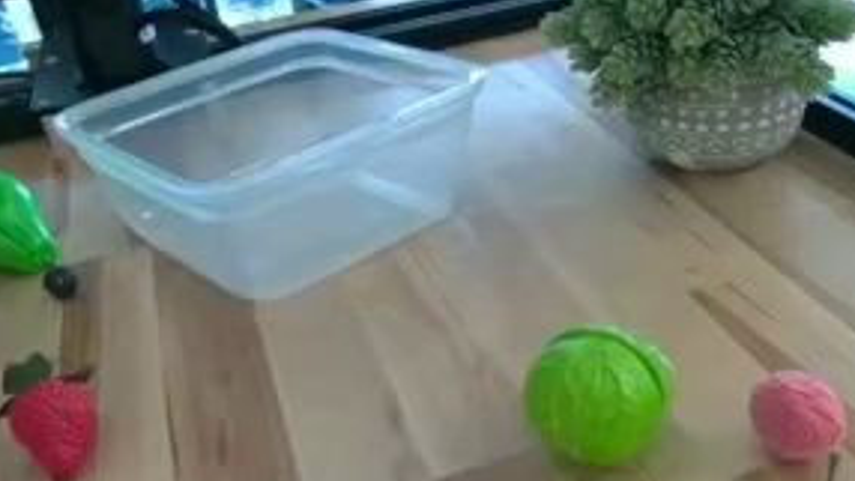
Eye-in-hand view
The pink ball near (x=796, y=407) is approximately 30 mm in width.
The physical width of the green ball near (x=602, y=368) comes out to 48 mm.
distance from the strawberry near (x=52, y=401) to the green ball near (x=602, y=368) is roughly 202 mm
